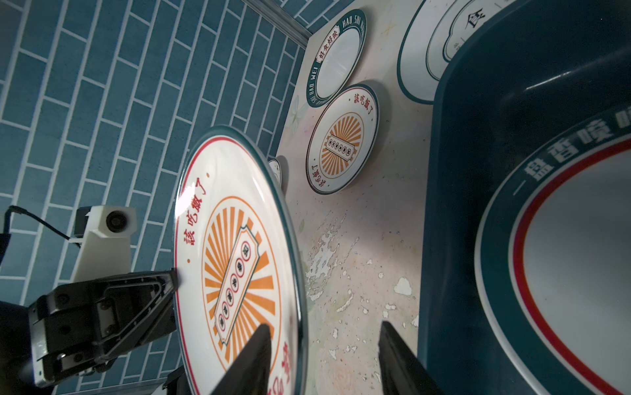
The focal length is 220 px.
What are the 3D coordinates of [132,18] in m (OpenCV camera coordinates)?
(-0.405, -0.378, 0.477)

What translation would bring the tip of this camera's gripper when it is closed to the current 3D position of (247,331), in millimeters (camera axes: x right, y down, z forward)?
(-41, 17, 33)

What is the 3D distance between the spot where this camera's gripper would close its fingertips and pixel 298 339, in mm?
14

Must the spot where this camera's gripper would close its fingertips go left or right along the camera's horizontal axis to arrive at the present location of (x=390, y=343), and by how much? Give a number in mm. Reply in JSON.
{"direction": "right", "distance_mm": 26}

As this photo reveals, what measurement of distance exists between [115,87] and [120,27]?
116 mm

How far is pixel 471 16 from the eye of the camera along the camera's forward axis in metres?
0.249

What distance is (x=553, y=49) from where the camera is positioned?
159mm

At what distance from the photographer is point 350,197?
0.352 meters

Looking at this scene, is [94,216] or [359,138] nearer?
[94,216]

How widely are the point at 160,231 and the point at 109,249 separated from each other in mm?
418

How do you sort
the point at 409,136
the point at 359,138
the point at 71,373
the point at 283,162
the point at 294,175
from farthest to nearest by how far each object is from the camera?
the point at 283,162
the point at 294,175
the point at 359,138
the point at 409,136
the point at 71,373

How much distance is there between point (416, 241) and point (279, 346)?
19.7 centimetres

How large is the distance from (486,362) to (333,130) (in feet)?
1.217

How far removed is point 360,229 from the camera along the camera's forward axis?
31.9 centimetres

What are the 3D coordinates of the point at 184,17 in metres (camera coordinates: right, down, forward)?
(-0.323, -0.418, 0.523)

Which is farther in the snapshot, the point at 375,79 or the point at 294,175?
the point at 294,175

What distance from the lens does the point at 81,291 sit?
17.6cm

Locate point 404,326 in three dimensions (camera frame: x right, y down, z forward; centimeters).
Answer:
(8.9, 12.0, 23.8)

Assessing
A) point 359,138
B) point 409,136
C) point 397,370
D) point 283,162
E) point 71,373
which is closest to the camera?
point 397,370

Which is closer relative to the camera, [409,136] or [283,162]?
[409,136]

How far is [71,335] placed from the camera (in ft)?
0.553

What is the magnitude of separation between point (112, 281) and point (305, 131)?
0.431 metres

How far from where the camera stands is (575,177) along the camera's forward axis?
140mm

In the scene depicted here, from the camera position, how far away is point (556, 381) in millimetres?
125

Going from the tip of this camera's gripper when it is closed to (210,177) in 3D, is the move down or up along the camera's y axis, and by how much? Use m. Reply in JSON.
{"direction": "up", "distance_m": 0.069}

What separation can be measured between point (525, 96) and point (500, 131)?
1.15 inches

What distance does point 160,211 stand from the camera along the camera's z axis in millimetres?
567
